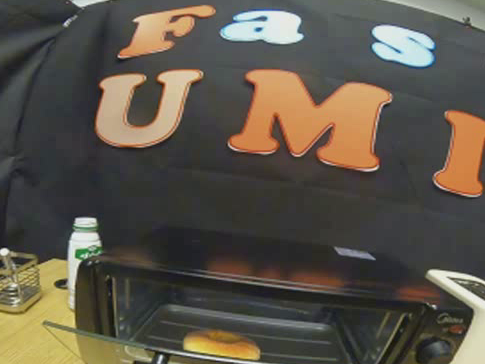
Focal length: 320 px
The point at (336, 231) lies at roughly 67.7 cm from the camera.
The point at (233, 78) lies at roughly 71.0 cm from the camera.
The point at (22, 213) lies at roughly 81.5 cm from the camera.
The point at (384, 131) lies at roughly 65.9 cm from the camera.
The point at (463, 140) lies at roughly 62.7 cm from the camera.
